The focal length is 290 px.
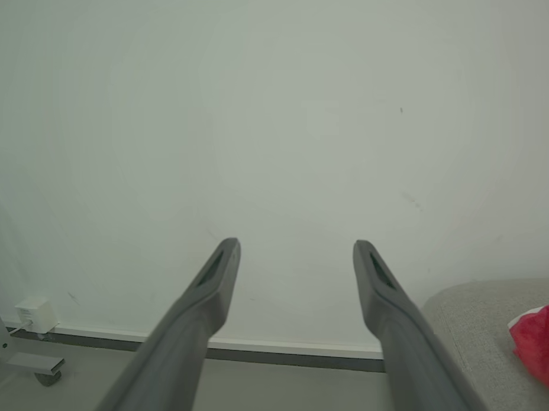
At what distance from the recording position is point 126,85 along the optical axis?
0.61 m

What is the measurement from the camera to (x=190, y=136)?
0.61 meters

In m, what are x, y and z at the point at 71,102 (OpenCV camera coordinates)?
(-0.427, -0.217, 0.655)

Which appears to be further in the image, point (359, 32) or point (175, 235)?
point (175, 235)

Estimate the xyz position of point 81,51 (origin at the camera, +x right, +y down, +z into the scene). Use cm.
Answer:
(-38.0, -30.4, 61.6)

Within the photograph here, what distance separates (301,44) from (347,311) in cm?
54.0

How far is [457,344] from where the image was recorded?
0.32 m

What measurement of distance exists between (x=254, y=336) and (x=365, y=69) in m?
0.64

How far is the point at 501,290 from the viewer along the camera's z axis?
363 mm

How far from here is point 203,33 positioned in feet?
1.79

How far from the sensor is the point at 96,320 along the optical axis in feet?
2.76

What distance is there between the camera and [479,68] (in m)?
0.44

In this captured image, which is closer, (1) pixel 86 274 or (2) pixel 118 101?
(2) pixel 118 101

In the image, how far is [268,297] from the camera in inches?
26.44

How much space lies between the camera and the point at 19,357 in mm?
756

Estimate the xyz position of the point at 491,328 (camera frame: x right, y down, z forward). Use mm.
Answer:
(258, 146, 307)

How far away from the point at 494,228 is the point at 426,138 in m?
0.22

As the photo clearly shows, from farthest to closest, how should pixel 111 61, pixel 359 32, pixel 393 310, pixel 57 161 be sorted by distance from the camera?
1. pixel 57 161
2. pixel 111 61
3. pixel 359 32
4. pixel 393 310

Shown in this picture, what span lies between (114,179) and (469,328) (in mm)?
728

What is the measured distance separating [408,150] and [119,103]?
574mm

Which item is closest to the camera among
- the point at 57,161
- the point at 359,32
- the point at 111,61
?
the point at 359,32

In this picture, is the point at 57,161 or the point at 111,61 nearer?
the point at 111,61

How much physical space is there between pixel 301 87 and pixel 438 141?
0.26 m
